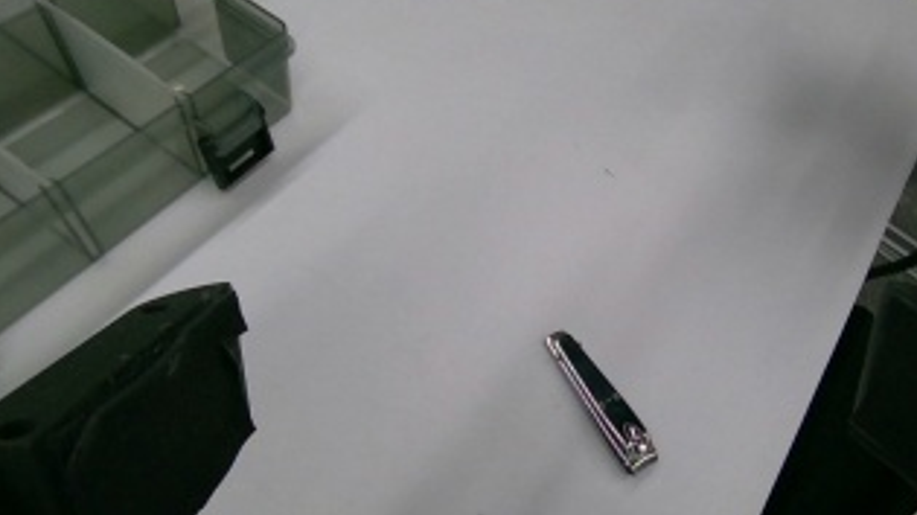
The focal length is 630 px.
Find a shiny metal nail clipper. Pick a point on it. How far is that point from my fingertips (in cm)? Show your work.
Where the fingertips would meet: at (569, 317), depth ≈ 11.2 cm
Shiny metal nail clipper: at (618, 420), depth ≈ 22.1 cm
Forward = object depth − fingertip depth = 22.1 − 11.2 = 10.9 cm
Right of the fingertips ≈ 2.7 cm
Down from the fingertips ≈ 3.8 cm
Total distance = √(forward² + right² + down²) = √(10.9² + 2.7² + 3.8²) = 11.9 cm
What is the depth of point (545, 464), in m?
0.22
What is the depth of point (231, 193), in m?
0.24
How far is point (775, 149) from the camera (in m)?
0.31
